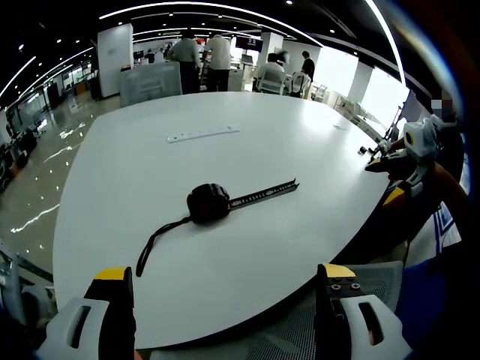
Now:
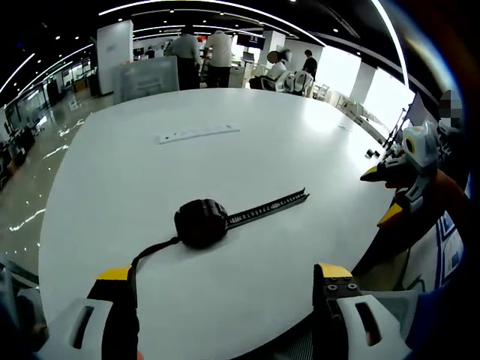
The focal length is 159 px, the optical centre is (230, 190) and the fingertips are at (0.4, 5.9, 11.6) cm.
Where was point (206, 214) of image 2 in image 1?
[213, 194]
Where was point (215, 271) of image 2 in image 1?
[220, 245]
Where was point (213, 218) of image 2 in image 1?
[219, 196]
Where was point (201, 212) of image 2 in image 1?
[209, 193]
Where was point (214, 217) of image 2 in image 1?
[219, 196]
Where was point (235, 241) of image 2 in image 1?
[237, 220]
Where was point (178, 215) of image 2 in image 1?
[191, 197]
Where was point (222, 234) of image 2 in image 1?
[225, 213]
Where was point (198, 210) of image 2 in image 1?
[207, 191]
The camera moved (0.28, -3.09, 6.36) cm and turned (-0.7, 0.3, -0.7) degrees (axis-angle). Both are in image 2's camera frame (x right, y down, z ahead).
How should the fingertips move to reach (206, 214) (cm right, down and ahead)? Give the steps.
Match in image 1: (213, 194)
Lens distortion: small
Without the rotation = (213, 194) rotated by (0.7, -0.3, 0.7) degrees = (212, 192)
Shift in y = 192 − 214 = -22 px
Pixels from centre = 192 − 190 = 2 px
Depth = (focal length × move down − pixels from centre × move ahead) ÷ shift = (159 × (-3.09) − 2 × 6.36) ÷ (-22) = (-491.31 − 12.72) ÷ (-22) = -504.03 ÷ (-22) = 22.9 cm
Right of the camera = (x − centre x) × depth ÷ focal length = (206 − 230) × 22.9 ÷ 159 = -3.5 cm
Down from the camera = (y − centre y) × depth ÷ focal length = (214 − 190) × 22.9 ÷ 159 = 3.5 cm
Offset = (right, down, depth) − fingertips = (-3.5, 3.5, 22.9) − (0.4, 5.9, 11.6) = (-3.9, -2.4, 11.3) cm
Would closing now pinch that exact spot? no
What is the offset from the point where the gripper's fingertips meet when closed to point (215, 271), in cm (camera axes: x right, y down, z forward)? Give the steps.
Match in image 1: (220, 245)
Lens distortion: too large to triangulate
Depth by eye ≈ 24.7 cm
Right of the camera ≈ -2.5 cm
Down from the camera ≈ 14.0 cm
Offset = (right, down, depth) − fingertips = (-2.5, 14.0, 24.7) − (0.4, 5.9, 11.6) = (-2.9, 8.1, 13.1) cm
Would closing now pinch that exact spot? no
